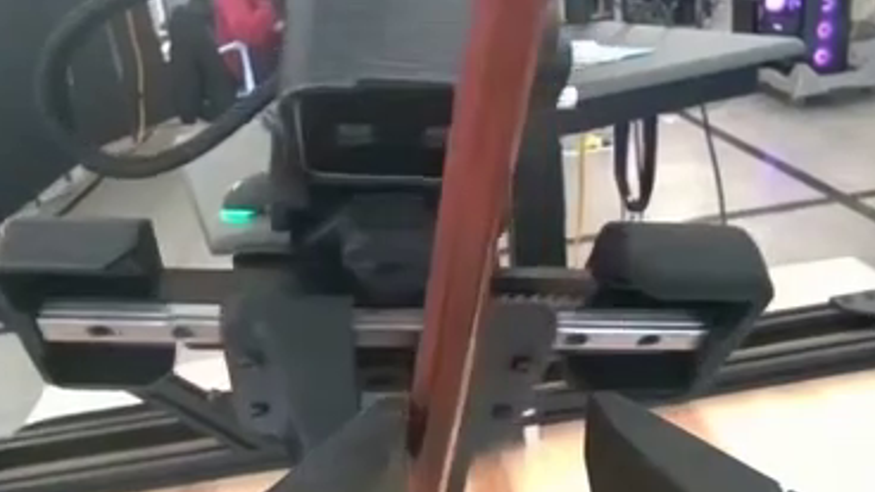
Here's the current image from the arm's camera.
My fingers reach the pencil at (481, 167) once I move 0 cm left, 4 cm up and 1 cm back.
